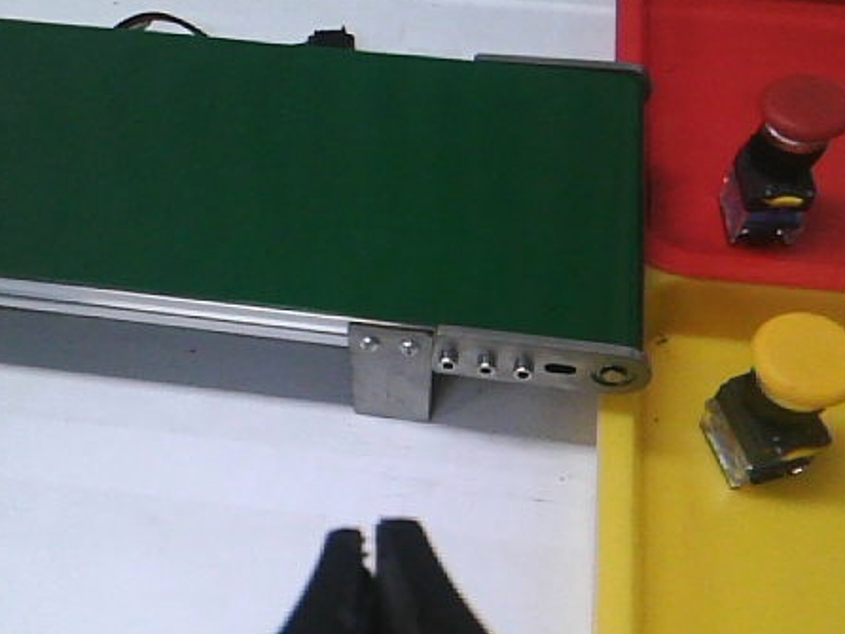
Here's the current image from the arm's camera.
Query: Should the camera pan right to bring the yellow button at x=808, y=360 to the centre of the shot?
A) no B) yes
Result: B) yes
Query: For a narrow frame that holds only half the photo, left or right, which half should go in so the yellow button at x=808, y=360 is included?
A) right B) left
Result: A) right
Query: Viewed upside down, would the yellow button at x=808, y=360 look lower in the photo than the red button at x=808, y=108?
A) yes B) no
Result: B) no
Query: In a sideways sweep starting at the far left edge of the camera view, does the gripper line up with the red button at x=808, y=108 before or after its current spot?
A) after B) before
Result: A) after
